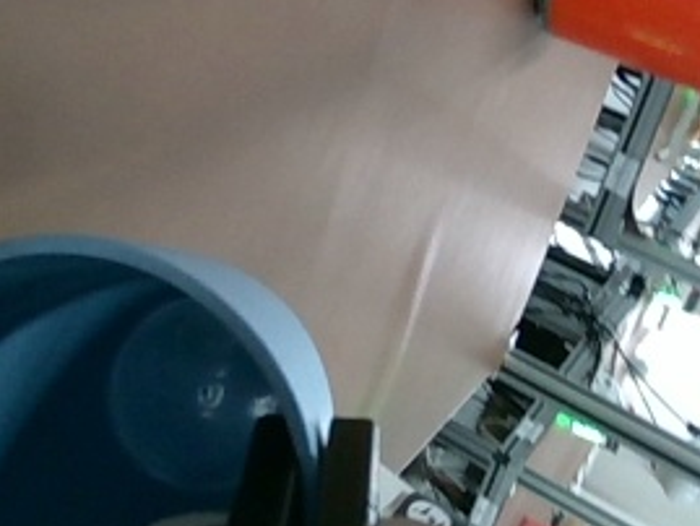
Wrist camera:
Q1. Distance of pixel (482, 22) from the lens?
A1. 0.79 m.

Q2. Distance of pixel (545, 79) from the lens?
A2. 1.05 m.

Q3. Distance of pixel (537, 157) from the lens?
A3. 1.17 m.

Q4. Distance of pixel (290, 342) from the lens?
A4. 0.17 m.

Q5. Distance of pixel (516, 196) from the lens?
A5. 1.16 m.

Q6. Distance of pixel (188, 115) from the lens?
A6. 0.48 m.

